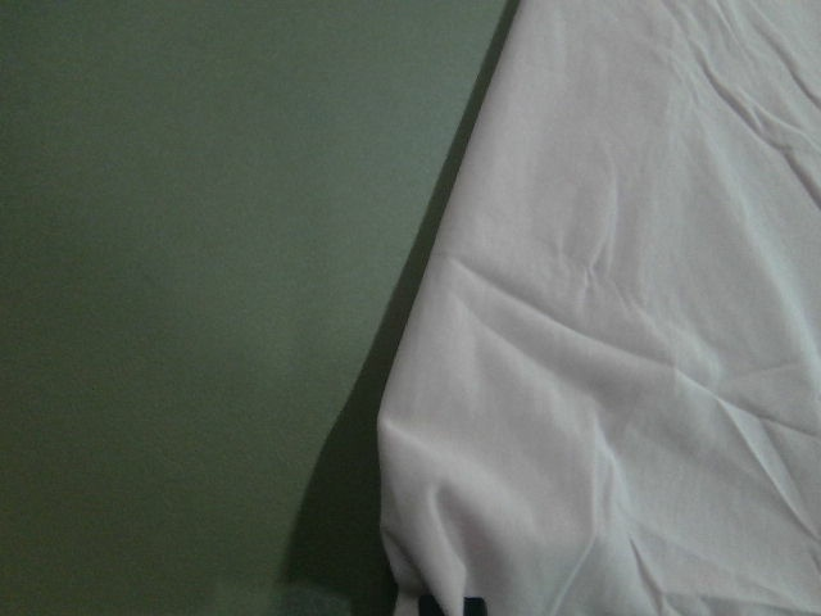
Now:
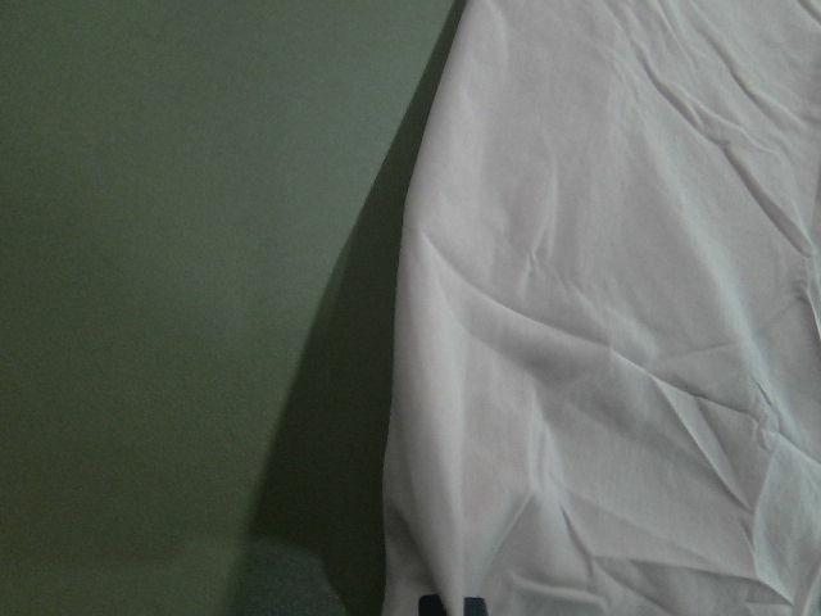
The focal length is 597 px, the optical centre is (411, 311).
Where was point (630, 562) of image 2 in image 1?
[700, 599]
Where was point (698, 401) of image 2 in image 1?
[765, 423]
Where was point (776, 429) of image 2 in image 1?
out of view
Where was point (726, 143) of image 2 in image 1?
[788, 148]
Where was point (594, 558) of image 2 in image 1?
[664, 595]
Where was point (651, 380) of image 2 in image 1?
[716, 402]
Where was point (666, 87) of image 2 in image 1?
[726, 90]
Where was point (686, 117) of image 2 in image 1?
[747, 121]
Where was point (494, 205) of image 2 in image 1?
[551, 217]
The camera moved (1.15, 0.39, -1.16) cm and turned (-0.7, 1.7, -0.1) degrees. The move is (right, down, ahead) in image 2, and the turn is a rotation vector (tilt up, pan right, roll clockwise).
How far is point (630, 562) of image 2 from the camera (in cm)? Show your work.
Same point in image 1: (700, 599)
Lens distortion: small
Without the rotation = (700, 599) rotated by (0.7, -1.7, 0.1) degrees = (676, 587)
Shift in x = 676 - 630 = 46 px
Pixels from centre = 676 - 411 = 265 px
Depth = (focal length × move right - pixels from centre × move ahead) / shift = (597 × 1.15 - 265 × (-1.16)) / 46 = (686.55 - (-307.4)) / 46 = 993.95 / 46 = 21.6 cm
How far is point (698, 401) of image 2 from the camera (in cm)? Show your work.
Same point in image 1: (765, 423)
Lens distortion: small
Without the rotation = (765, 423) rotated by (0.7, -1.7, 0.1) degrees = (741, 414)
Shift in x = 741 - 698 = 43 px
Pixels from centre = 741 - 411 = 330 px
Depth = (focal length × move right - pixels from centre × move ahead) / shift = (597 × 1.15 - 330 × (-1.16)) / 43 = (686.55 - (-382.8)) / 43 = 1069.35 / 43 = 24.9 cm
